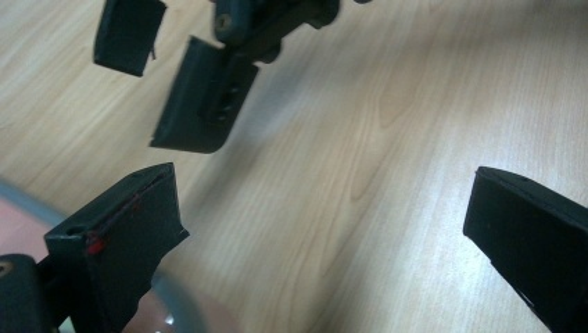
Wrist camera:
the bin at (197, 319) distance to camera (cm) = 16.7
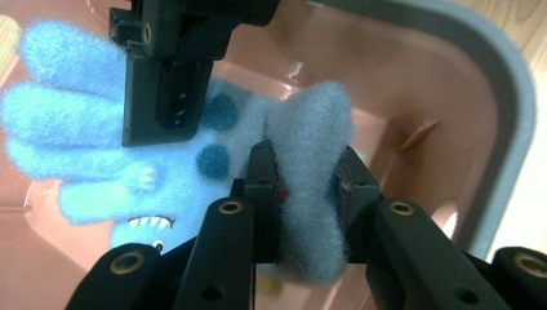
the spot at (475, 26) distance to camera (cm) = 8.3
